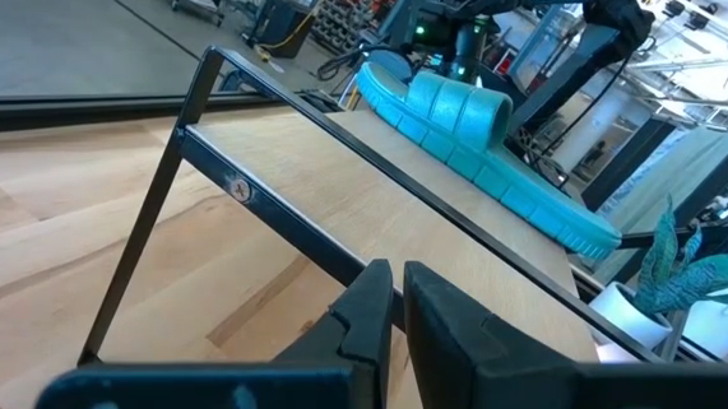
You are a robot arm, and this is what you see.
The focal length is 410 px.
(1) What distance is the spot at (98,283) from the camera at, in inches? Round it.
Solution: Approx. 11 in
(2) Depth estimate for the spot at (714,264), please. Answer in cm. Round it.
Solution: Approx. 58 cm
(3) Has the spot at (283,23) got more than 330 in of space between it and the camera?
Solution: No
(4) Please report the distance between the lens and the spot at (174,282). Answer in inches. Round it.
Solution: Approx. 13 in
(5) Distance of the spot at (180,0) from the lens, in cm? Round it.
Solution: Approx. 341 cm
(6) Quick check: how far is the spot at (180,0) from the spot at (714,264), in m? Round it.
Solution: Approx. 3.92 m
